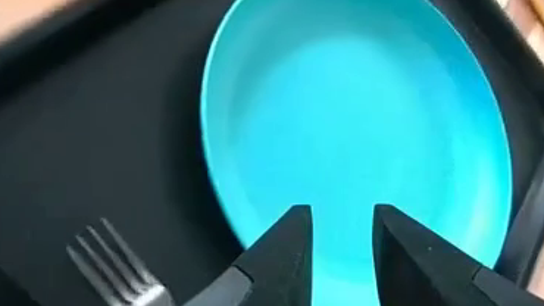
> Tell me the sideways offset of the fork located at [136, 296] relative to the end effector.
It comes to 9.7 centimeters to the left.
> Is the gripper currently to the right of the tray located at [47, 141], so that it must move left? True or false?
True
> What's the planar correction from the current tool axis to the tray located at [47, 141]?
Move 14.3 centimeters to the left and 2.6 centimeters down.
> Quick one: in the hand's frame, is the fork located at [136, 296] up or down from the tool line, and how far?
The fork located at [136, 296] is 10.0 centimeters down.
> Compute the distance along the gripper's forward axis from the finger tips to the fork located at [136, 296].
Approx. 10.5 centimeters.
